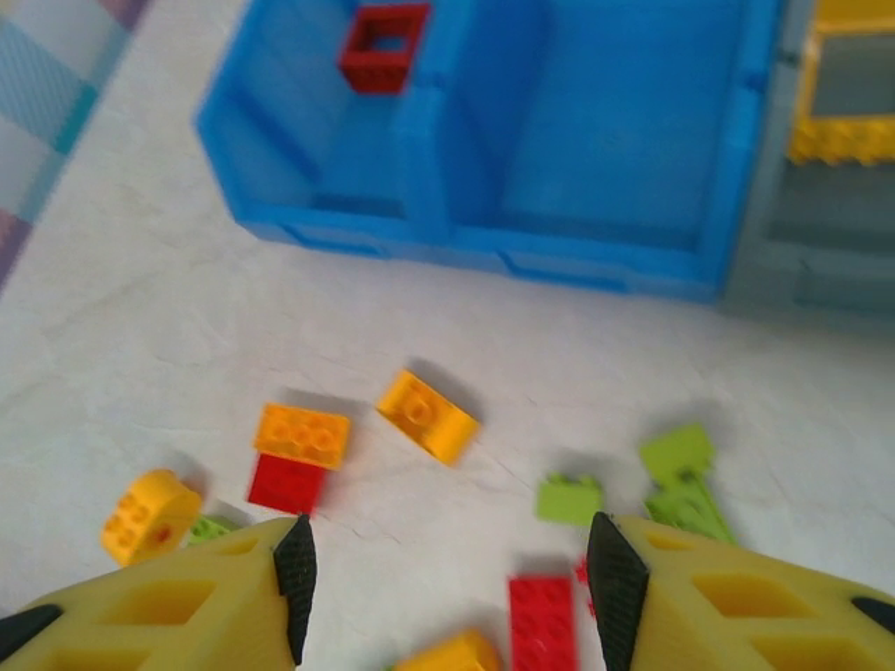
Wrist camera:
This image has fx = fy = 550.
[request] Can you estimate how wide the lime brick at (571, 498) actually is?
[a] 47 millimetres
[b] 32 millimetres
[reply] [b]
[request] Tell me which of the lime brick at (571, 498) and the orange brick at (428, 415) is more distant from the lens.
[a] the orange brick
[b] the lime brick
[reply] [a]
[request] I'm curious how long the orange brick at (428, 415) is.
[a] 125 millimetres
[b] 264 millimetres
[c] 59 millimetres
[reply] [c]
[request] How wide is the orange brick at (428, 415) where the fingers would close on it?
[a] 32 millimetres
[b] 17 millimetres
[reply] [a]
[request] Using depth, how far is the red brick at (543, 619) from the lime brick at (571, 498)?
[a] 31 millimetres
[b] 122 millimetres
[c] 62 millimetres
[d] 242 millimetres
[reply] [c]
